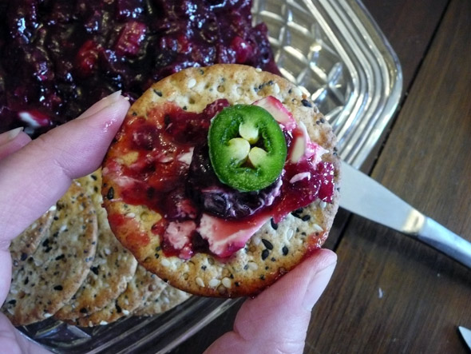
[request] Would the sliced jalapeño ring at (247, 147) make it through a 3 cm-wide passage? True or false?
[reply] true
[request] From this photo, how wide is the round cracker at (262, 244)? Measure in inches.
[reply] Just about 2.4 in.
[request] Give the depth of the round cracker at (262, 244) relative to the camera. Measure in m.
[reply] Maybe 0.200 m.
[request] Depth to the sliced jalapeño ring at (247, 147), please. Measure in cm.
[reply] 18.1 cm.
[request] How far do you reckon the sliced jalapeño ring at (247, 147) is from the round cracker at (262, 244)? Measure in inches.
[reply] My estimate is 1.3 in.
